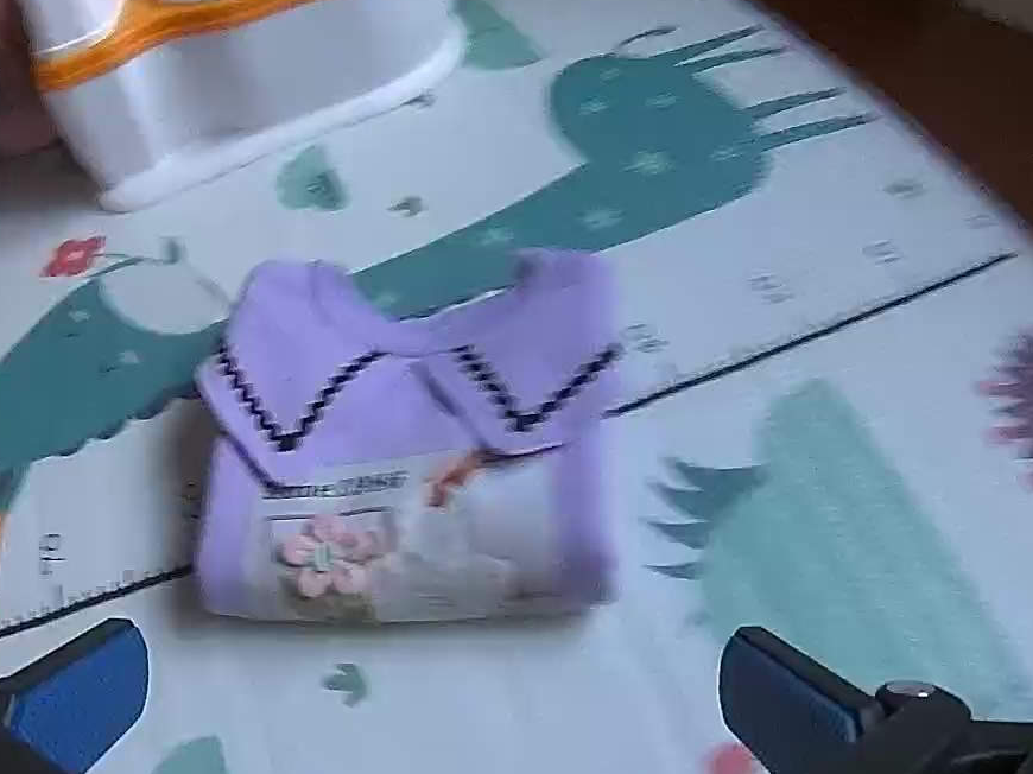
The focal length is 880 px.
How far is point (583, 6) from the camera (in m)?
0.817
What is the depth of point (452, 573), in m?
0.399
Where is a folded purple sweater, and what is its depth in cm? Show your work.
Position in the image: (407, 454)
Opposite edges: (217, 438), (602, 438)
Size in pixels = 602 - 217 = 385 px
Physical size ~ 19.9 cm
Distance = focal length * physical size / size in pixels = 880 * 19.9 / 385 = 45.5 cm
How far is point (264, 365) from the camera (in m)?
0.478
